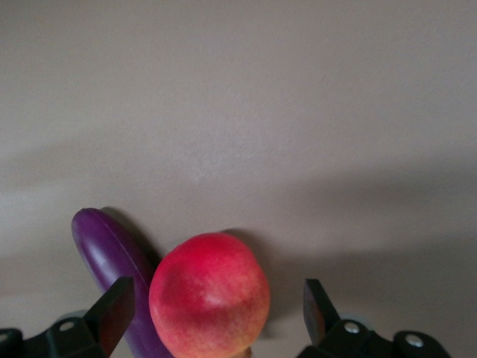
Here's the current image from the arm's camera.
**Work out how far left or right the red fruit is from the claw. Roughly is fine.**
Left by 6 mm.

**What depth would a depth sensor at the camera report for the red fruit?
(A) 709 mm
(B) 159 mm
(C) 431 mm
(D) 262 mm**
(B) 159 mm

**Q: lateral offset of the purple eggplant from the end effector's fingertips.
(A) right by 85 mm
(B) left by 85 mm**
(B) left by 85 mm

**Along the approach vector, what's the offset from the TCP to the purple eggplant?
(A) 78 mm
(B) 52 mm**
(B) 52 mm

